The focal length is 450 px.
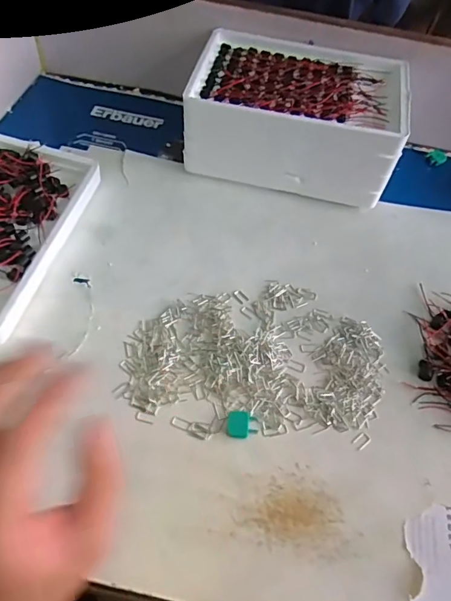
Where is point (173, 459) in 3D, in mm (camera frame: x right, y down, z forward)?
(-42, 128, 363)

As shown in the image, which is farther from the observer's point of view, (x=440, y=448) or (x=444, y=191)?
(x=444, y=191)

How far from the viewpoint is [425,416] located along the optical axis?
40.1cm

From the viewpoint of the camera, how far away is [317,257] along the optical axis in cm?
49.8

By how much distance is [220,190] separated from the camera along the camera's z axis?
0.53 meters

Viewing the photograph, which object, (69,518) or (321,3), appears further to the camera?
(321,3)

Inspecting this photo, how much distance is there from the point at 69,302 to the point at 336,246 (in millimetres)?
292

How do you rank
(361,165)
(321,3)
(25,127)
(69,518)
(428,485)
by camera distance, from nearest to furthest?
(69,518) < (428,485) < (361,165) < (25,127) < (321,3)

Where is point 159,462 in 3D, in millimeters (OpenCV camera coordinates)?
(-53, 130, 360)

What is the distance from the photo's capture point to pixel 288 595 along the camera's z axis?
317 millimetres

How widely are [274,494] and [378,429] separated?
0.11 meters

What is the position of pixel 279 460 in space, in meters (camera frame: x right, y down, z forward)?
(0.045, 0.132, 0.370)

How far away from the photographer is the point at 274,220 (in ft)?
1.69

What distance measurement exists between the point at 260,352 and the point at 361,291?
14.0cm

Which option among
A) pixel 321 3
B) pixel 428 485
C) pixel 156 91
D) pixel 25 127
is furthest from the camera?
pixel 321 3

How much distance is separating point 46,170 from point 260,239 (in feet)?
0.83

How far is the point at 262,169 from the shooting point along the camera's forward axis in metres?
0.52

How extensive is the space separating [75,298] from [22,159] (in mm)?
181

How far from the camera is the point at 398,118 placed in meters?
0.47

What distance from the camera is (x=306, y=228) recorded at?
0.51m

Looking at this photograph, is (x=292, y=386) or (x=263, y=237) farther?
(x=263, y=237)

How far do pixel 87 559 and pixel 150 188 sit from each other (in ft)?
1.30

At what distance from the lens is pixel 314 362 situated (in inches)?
16.65
